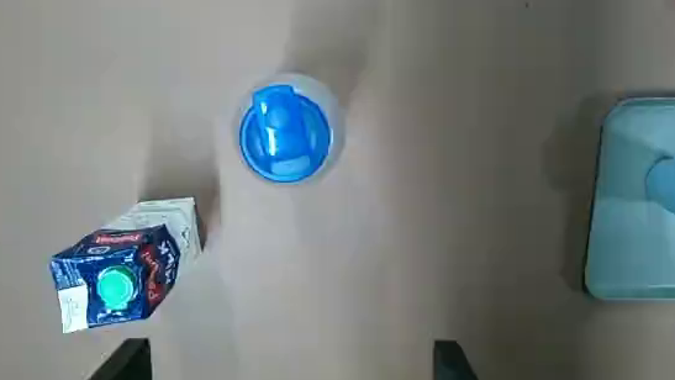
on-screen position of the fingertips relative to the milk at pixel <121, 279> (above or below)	below
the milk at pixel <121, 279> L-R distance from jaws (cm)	16.3 to the left
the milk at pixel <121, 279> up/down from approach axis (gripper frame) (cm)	5.4 down
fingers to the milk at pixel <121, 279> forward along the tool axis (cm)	23.7
